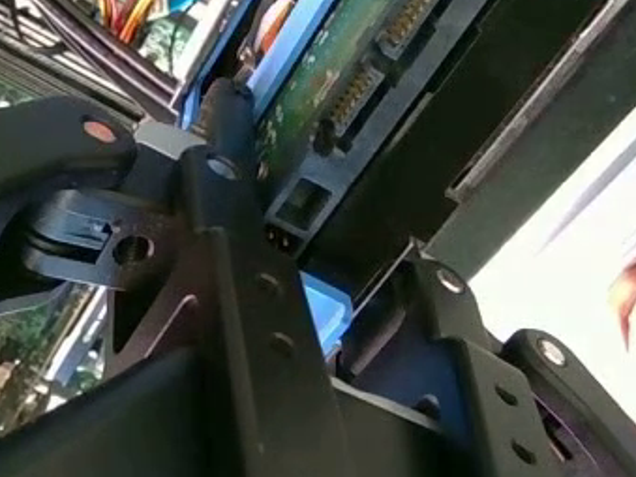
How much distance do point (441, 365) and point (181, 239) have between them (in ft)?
0.13

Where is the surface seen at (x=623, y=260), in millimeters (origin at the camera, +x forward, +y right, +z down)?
(439, 170, 12)

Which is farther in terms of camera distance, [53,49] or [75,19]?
[53,49]

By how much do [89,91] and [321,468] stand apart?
31.3 centimetres

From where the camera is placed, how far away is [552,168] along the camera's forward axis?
0.672ft

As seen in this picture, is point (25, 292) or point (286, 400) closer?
point (286, 400)

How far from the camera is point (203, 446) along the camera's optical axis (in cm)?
7.4

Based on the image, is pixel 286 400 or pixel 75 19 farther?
pixel 75 19

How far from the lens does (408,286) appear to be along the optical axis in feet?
0.42

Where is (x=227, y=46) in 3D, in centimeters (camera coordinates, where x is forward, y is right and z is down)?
(20.1, -2.5, -5.3)

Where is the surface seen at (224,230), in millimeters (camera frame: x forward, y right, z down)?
(99, -13, -1)

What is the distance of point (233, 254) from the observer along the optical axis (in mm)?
94

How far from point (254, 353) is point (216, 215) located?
3.0 cm

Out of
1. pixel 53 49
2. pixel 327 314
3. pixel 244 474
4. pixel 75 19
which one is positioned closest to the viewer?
pixel 244 474

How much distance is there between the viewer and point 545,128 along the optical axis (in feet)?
0.65

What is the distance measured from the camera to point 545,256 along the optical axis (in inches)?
17.23

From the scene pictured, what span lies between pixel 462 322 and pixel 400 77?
0.04 meters

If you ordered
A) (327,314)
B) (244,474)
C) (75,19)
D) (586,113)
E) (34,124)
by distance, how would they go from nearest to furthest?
(244,474), (34,124), (327,314), (586,113), (75,19)

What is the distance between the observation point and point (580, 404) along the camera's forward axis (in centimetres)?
11.4

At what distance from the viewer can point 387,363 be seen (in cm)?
12.2

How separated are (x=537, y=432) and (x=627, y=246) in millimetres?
369

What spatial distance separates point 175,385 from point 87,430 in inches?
0.49

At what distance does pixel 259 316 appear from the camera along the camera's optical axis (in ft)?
0.28
